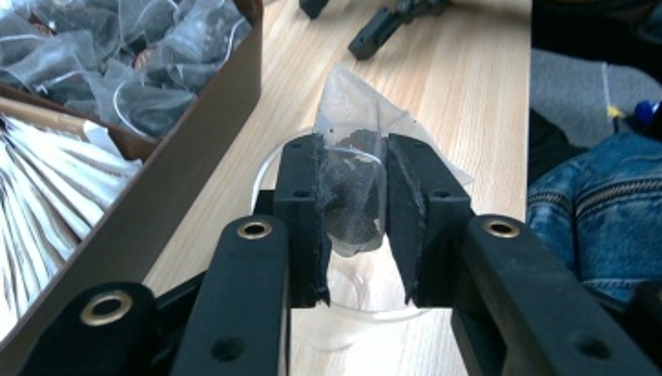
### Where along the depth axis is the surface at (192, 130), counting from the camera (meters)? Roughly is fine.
I'd say 0.19 m.

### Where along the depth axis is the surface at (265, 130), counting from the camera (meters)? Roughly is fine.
I'd say 0.26 m.

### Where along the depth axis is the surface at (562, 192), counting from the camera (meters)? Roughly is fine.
I'd say 0.28 m.

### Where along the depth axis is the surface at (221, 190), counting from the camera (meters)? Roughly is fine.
I'd say 0.23 m.

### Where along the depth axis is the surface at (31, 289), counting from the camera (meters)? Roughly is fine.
I'd say 0.14 m.

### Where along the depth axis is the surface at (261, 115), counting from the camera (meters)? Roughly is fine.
I'd say 0.26 m.

